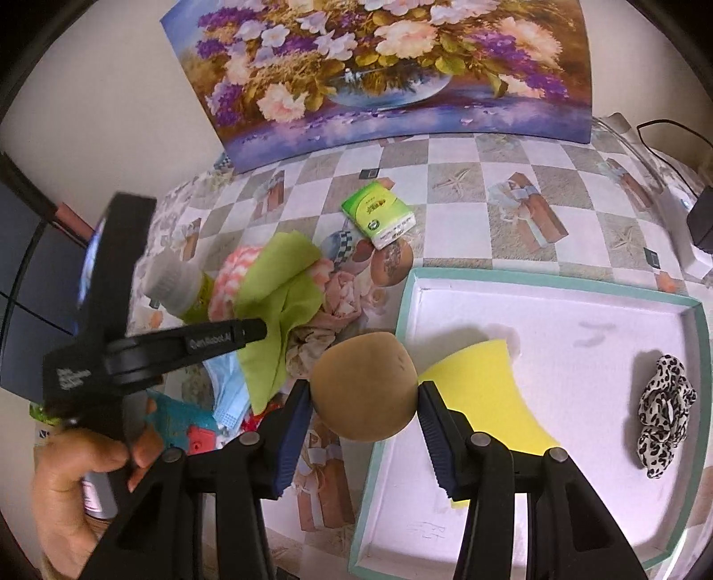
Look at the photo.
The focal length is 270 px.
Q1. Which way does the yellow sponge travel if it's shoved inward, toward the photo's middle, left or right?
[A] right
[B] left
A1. B

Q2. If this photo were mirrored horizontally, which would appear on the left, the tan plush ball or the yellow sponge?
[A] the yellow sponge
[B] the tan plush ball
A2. A

